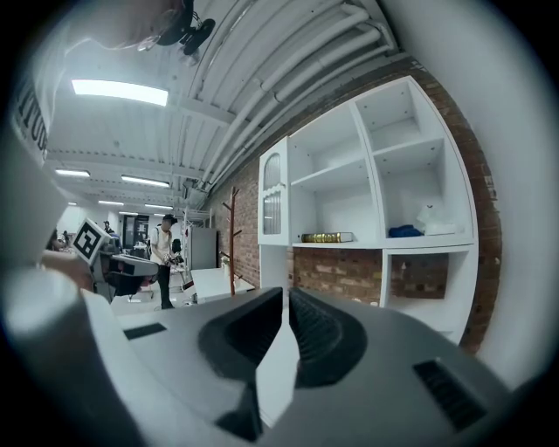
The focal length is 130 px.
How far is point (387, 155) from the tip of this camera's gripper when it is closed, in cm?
54.2

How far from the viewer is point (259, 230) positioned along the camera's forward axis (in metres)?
0.853

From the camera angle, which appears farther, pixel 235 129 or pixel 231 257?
pixel 235 129

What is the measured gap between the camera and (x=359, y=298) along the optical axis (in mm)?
638

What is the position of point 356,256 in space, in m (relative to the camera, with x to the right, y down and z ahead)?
(0.429, 0.197, 0.685)

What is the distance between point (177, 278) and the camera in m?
2.897

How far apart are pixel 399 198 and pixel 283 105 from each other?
4.386ft

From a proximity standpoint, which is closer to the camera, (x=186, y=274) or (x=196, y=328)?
(x=196, y=328)

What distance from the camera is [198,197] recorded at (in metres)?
3.915

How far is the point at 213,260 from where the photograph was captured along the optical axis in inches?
97.07

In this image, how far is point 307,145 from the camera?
2.552 ft

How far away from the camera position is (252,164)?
5.713 ft

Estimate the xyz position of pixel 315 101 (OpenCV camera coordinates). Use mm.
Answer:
(324, -1151, 981)

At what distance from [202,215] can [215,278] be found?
7.186ft

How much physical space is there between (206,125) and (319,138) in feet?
6.153

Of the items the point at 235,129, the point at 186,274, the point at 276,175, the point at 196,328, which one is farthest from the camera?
the point at 186,274

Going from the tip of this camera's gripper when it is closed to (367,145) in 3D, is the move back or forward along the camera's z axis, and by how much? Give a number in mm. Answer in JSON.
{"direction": "forward", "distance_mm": 293}

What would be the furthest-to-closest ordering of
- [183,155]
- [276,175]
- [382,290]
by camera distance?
[183,155] → [276,175] → [382,290]

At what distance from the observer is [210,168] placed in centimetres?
211.2

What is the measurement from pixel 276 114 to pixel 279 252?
145.8 centimetres

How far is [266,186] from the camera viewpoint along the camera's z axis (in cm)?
84.3

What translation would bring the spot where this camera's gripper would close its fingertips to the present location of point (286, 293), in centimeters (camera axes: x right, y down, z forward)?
(4.7, 51.8, 86.4)

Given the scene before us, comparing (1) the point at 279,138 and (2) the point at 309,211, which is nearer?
(2) the point at 309,211

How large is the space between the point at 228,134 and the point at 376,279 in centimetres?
195.8

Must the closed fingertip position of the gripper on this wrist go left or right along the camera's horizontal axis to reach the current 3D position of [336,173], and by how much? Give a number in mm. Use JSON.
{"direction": "right", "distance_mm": 250}

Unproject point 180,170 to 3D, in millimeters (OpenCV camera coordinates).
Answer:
(-2419, -1224, 2574)

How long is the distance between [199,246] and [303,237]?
2387 millimetres
